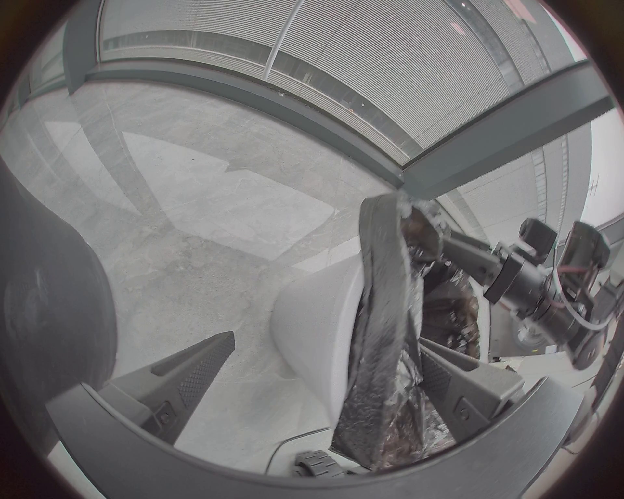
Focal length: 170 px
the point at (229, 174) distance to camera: 0.317 m
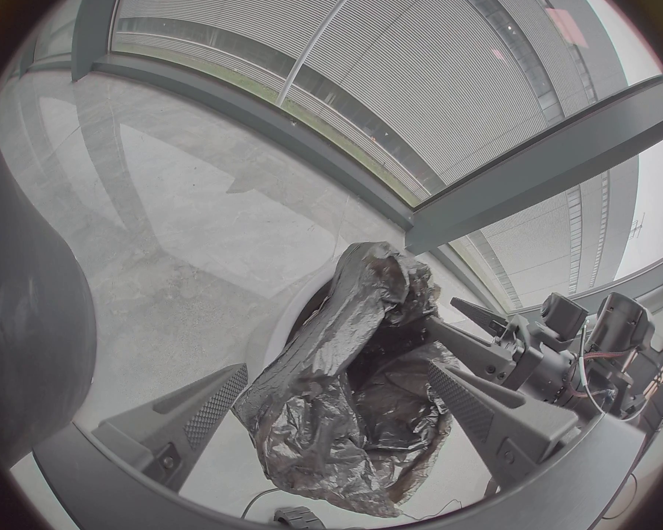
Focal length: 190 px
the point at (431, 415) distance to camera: 0.164 m
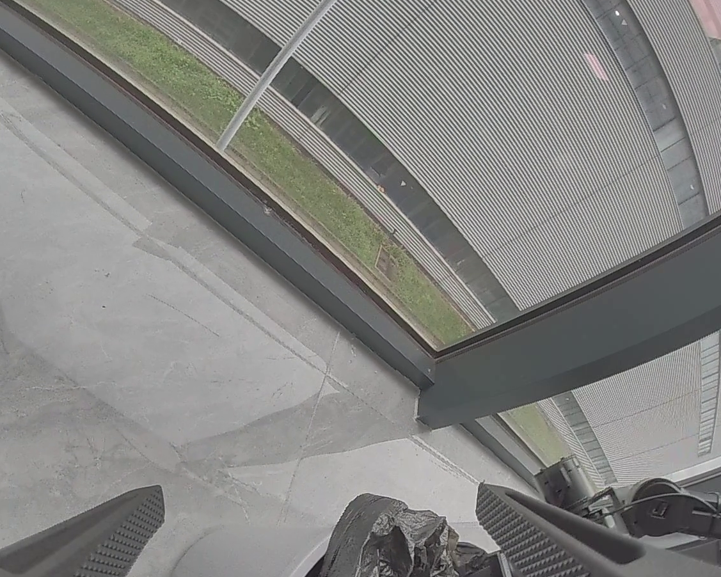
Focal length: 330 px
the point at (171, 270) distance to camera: 0.446 m
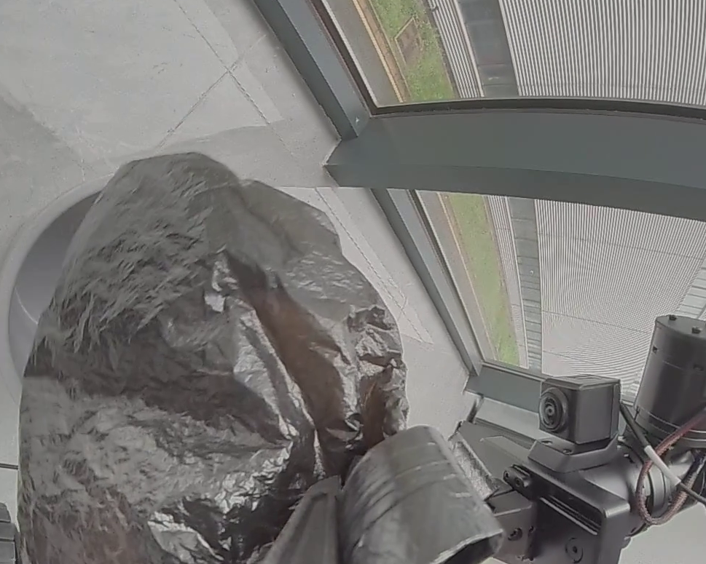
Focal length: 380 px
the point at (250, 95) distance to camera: 0.566 m
